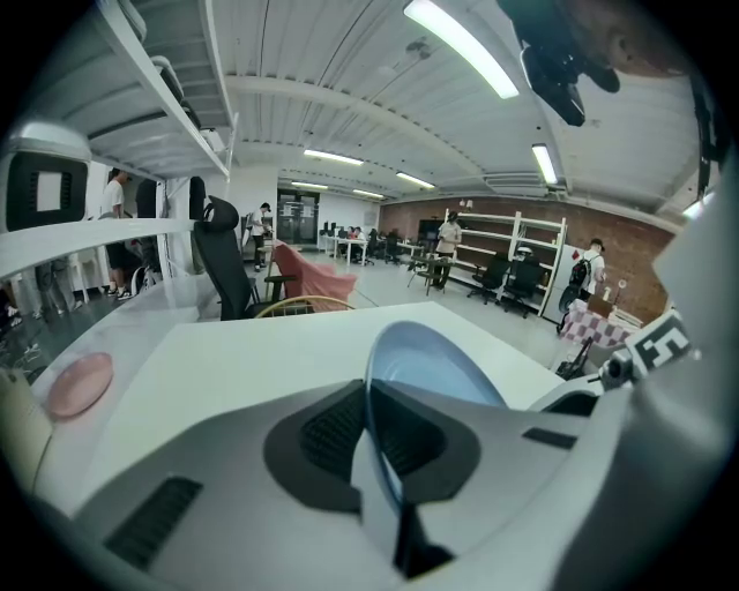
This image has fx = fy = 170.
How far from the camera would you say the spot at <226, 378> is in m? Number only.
0.22
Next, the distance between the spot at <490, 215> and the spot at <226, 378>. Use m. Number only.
4.99
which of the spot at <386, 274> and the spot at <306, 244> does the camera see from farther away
spot at <306, 244>
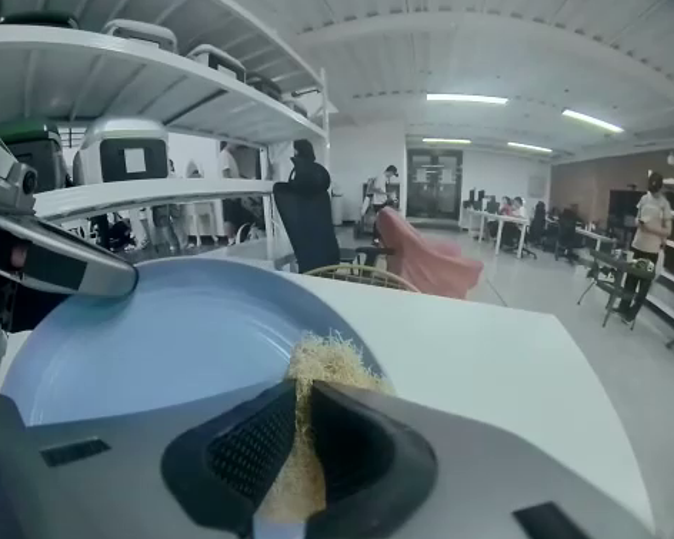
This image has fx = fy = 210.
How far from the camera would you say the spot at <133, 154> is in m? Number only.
0.46
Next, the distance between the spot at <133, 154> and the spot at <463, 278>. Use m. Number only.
1.70
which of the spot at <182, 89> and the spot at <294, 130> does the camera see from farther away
spot at <294, 130>
